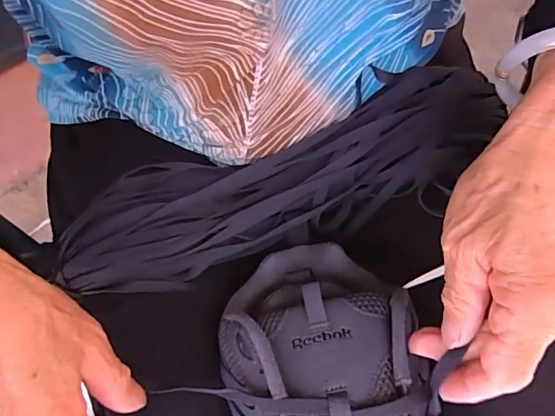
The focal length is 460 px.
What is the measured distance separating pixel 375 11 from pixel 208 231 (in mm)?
174

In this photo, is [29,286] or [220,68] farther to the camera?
[220,68]

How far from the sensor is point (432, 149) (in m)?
0.309

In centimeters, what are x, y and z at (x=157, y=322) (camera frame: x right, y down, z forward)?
(-8.0, 7.6, 30.8)

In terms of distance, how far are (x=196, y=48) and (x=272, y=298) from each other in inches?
6.30

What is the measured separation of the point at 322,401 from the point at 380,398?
0.104ft

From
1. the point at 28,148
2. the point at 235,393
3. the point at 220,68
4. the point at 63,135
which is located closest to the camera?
the point at 235,393

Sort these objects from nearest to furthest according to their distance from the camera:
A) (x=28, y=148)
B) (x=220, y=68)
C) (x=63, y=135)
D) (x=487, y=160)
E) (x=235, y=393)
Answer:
(x=487, y=160)
(x=235, y=393)
(x=220, y=68)
(x=63, y=135)
(x=28, y=148)

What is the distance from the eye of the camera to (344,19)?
0.945ft

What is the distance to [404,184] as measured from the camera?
319 millimetres

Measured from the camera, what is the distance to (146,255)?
0.988ft

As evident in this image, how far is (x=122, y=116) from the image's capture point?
336mm

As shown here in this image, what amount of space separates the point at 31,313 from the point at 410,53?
28.6 cm

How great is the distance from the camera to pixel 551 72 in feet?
0.637

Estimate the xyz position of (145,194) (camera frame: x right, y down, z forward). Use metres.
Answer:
(-0.091, -0.010, 0.320)

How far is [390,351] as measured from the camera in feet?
0.845

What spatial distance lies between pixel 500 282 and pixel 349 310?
0.318ft

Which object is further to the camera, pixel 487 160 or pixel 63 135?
pixel 63 135

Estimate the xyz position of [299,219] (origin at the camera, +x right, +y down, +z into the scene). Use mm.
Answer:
(15, 8, 322)

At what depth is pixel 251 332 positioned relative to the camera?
10.26 inches

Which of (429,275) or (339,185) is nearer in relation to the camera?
(429,275)

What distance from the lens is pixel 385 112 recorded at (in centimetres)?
31.3

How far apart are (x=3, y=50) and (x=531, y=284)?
0.884 metres
